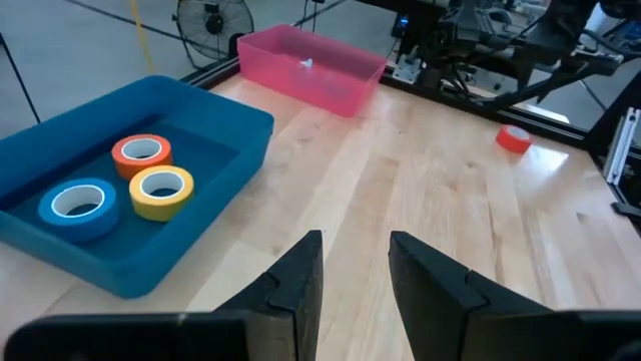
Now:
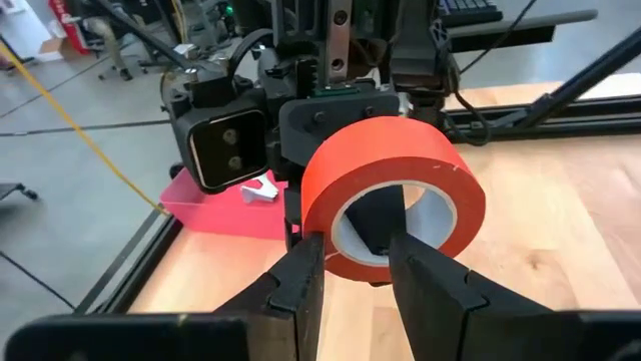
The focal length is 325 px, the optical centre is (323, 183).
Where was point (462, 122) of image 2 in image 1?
[452, 92]
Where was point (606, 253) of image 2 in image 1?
[508, 174]
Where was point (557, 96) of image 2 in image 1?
[514, 94]
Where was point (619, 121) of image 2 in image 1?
[541, 126]
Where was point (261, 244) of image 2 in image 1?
[297, 103]
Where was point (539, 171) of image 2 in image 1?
[487, 133]
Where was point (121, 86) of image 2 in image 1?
out of view
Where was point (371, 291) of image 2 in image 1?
[369, 145]
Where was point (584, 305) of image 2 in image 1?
[488, 187]
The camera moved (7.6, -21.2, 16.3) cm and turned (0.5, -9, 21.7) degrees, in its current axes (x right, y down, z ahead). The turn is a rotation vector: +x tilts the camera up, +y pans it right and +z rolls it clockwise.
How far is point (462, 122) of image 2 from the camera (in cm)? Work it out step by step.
In image 1: (452, 92)
Lens distortion: small
With the camera's turn undone = (452, 92) rotated by (-0.5, 9, -21.7) degrees = (467, 35)
Shift in y = 35 - 122 = -87 px
Pixels from centre = 35 - 183 = -148 px
Depth = (focal length · move down - pixels from centre · move ahead) / shift = (325 · (-21.2) - (-148) · 16.3) / (-87) = (-6890 - (-2412.4)) / (-87) = -4477.6 / (-87) = 51.5 cm
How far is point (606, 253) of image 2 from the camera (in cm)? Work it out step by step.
In image 1: (508, 174)
Lens distortion: small
With the camera's turn undone = (508, 174) rotated by (-0.5, 9, -21.7) degrees = (563, 91)
Shift in y = 91 - 253 = -162 px
Pixels from centre = 91 - 183 = -92 px
Depth = (focal length · move down - pixels from centre · move ahead) / shift = (325 · (-21.2) - (-92) · 16.3) / (-162) = (-6890 - (-1499.6)) / (-162) = -5390.4 / (-162) = 33.3 cm
